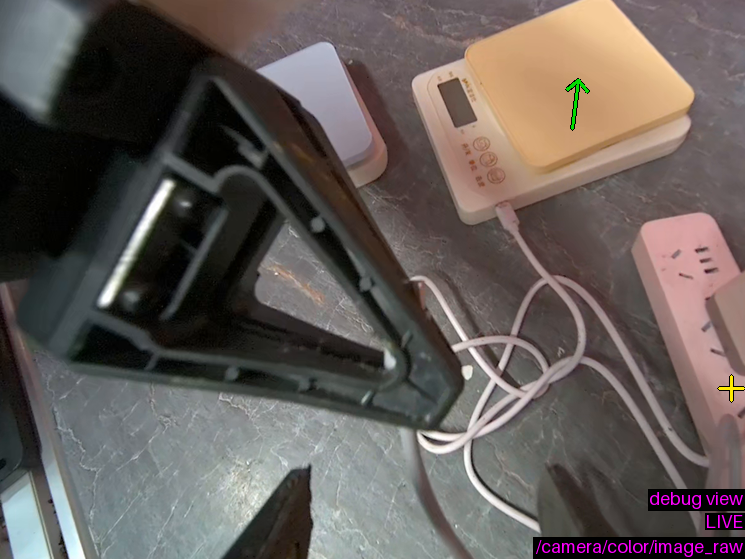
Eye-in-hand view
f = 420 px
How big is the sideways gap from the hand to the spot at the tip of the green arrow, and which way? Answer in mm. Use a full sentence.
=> The TCP must translate sideways to align with the spot at the tip of the green arrow, by 115 millimetres right.
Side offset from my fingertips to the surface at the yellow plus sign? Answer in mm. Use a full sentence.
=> Centering the tool tip on the surface at the yellow plus sign calls for a sideways translation of 159 millimetres right.
